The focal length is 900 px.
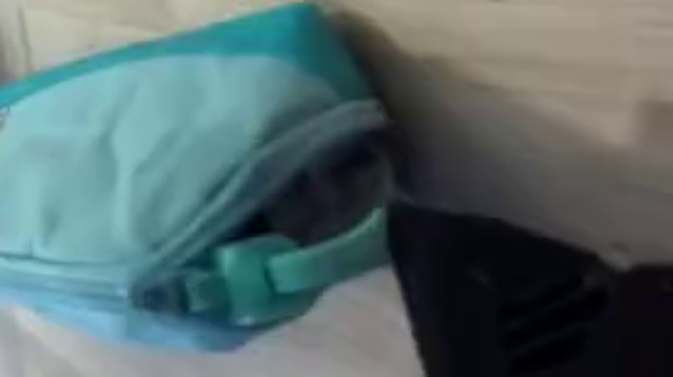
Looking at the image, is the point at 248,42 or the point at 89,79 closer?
the point at 248,42

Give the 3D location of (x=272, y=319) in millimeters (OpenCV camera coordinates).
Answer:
(-15, 30, 206)

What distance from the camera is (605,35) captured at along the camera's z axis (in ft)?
0.66

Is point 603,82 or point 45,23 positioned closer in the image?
point 603,82

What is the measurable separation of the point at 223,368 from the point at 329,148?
0.499 ft

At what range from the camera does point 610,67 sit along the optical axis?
202 mm

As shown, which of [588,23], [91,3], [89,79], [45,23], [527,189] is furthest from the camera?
[45,23]

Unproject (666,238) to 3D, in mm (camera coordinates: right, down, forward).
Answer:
(68, 10, 204)

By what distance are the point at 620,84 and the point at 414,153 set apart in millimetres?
61

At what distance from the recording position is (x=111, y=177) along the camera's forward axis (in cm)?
23.2

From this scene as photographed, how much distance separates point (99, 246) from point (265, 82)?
59 mm

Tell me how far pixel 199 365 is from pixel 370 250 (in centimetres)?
16.6

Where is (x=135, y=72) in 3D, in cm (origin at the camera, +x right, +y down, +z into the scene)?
(-5.9, -3.4, 25.7)

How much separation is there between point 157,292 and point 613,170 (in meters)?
0.10

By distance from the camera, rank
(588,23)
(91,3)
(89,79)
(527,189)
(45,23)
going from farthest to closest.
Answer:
(45,23), (91,3), (89,79), (527,189), (588,23)

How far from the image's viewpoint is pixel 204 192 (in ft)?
0.69

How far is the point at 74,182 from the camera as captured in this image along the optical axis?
0.24m

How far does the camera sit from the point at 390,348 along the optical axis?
273 mm

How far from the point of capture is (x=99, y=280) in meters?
0.22

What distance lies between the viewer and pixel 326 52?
0.23 metres

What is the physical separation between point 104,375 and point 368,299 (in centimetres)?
19.6

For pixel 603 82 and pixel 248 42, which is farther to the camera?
pixel 248 42

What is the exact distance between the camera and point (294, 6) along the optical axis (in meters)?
0.24
